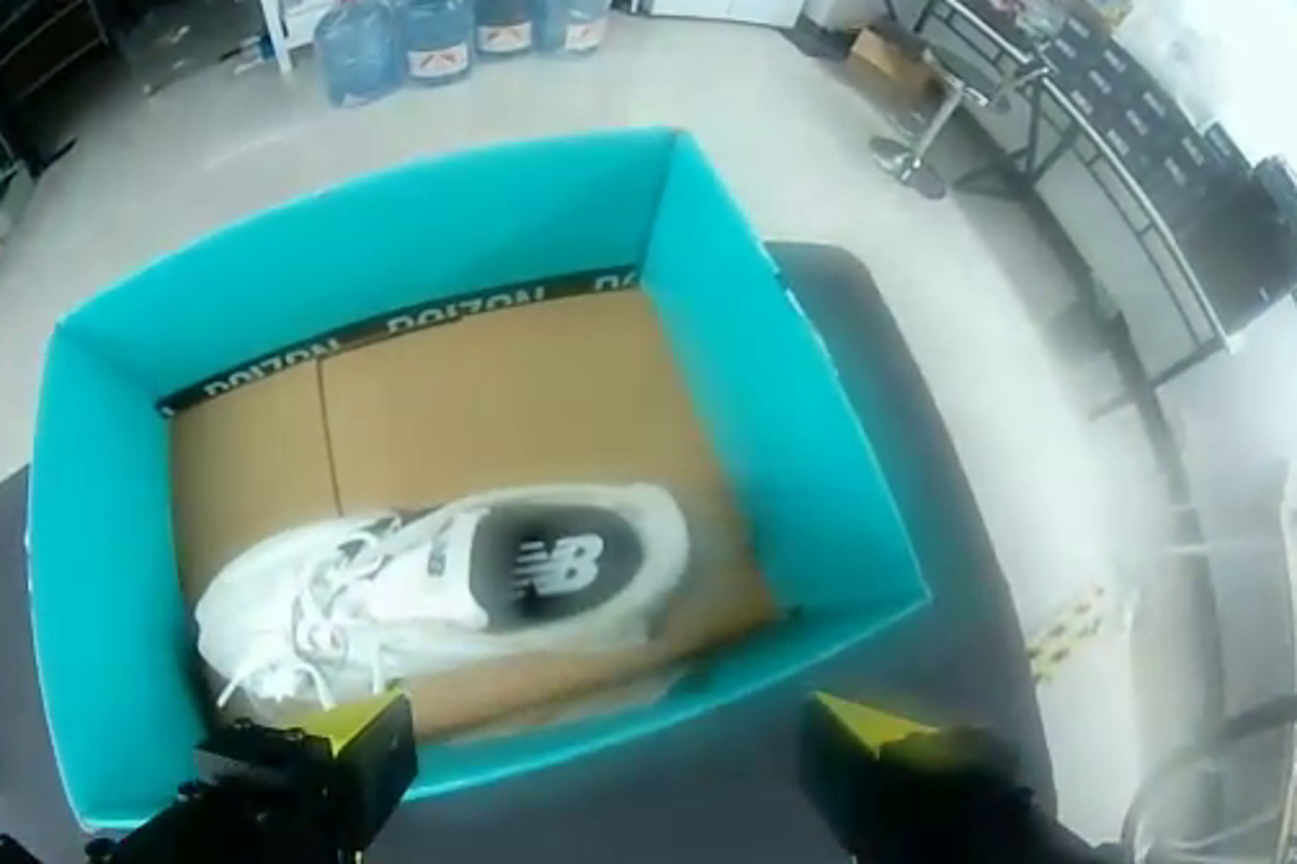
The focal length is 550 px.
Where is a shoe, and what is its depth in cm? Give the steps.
Location: (331, 612)
Edges: (427, 512), (459, 666)
Size in pixels = √((459 − 427)² + (666 − 512)²) = 157 px
Real size ≈ 7.1 cm
Distance = focal length × real size / size in pixels = 550 × 7.1 / 157 = 24.9 cm
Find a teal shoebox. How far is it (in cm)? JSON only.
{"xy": [388, 246], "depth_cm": 28.0}
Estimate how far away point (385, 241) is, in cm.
27.4
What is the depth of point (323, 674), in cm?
23.6
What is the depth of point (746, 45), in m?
1.85
